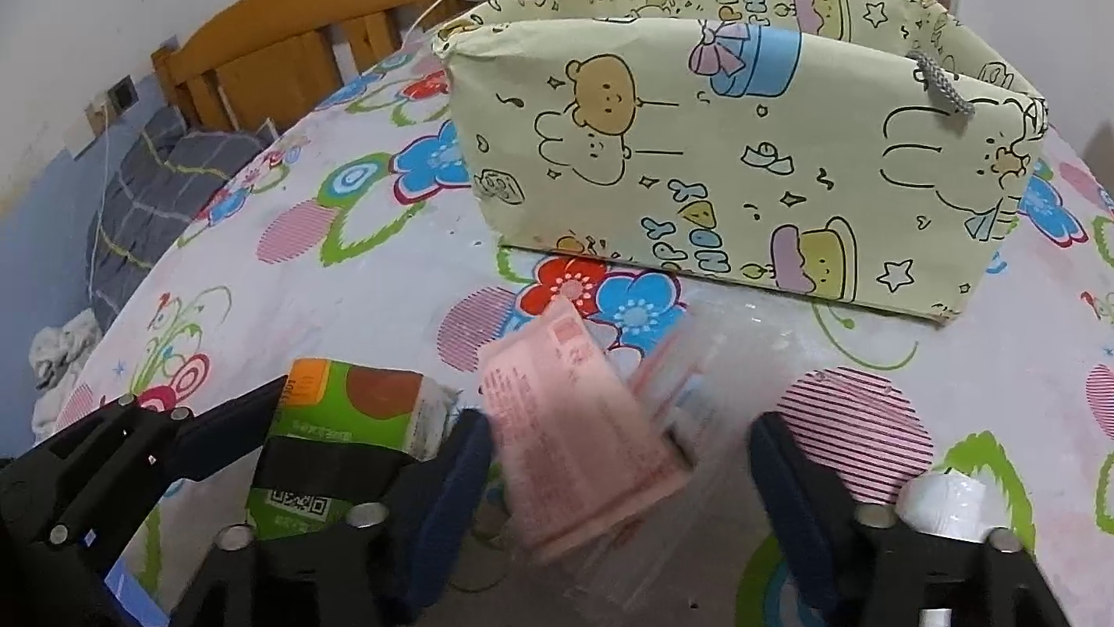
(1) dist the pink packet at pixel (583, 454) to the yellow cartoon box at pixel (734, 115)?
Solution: roughly 10.7 centimetres
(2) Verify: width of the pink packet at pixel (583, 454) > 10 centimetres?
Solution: no
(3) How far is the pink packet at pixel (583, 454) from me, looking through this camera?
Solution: roughly 13.9 centimetres
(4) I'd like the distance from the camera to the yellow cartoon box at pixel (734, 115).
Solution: roughly 12.4 centimetres
